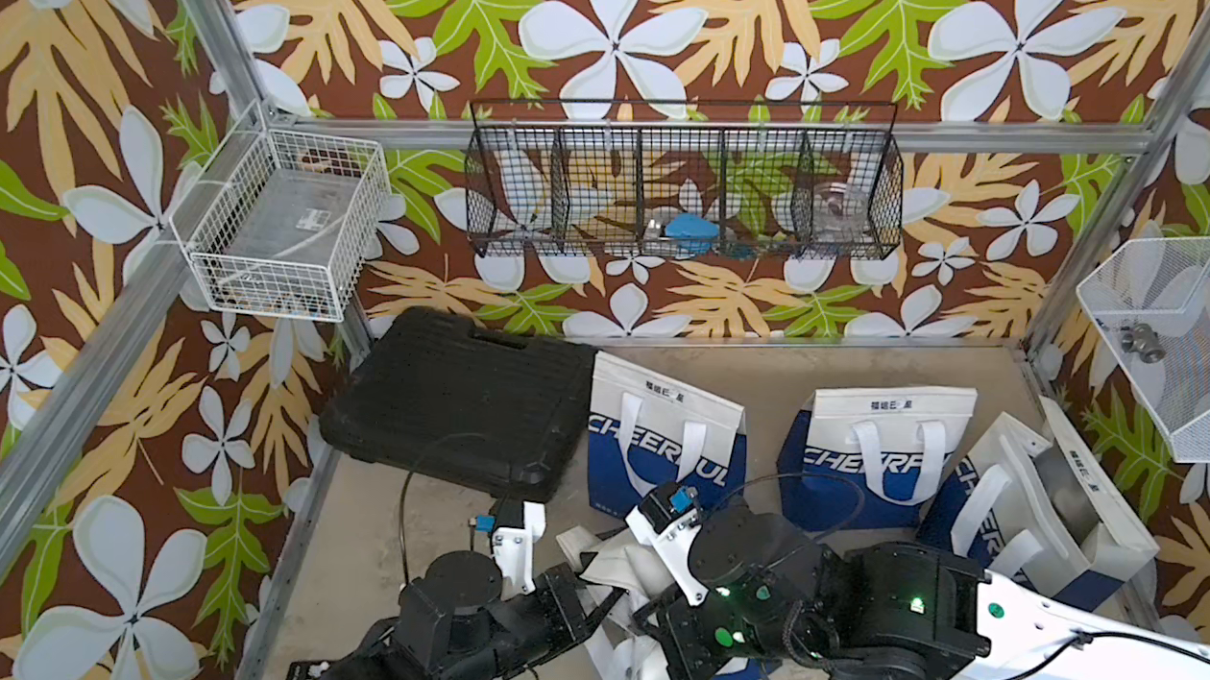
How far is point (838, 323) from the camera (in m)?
1.25
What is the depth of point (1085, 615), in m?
0.43
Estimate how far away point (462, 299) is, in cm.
120.4
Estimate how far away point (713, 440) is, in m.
0.83
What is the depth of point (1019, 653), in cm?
41.0
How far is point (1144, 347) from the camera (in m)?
0.86
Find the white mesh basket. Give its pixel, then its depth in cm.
(1179, 315), 90.6 cm
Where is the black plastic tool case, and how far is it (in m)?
(477, 407), 1.048 m
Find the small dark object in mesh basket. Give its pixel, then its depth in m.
(1142, 339), 0.862 m
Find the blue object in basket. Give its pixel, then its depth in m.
(692, 231), 0.964 m
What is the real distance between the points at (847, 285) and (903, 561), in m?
0.82
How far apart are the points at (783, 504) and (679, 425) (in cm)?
28.5
